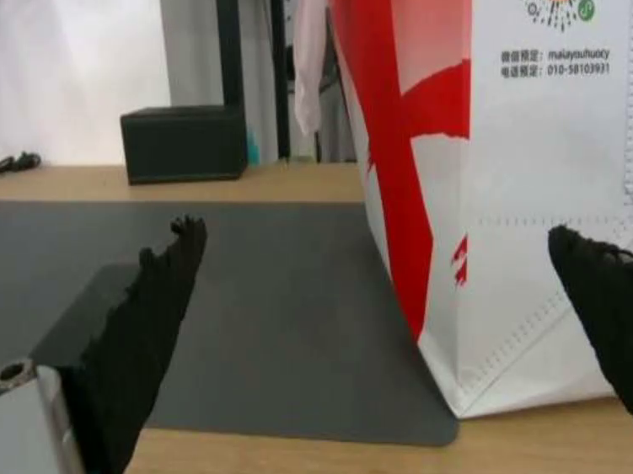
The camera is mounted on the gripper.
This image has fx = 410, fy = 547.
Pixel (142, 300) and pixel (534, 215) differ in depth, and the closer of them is pixel (142, 300).
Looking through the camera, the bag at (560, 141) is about 216 mm away.
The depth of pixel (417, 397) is 281 mm.
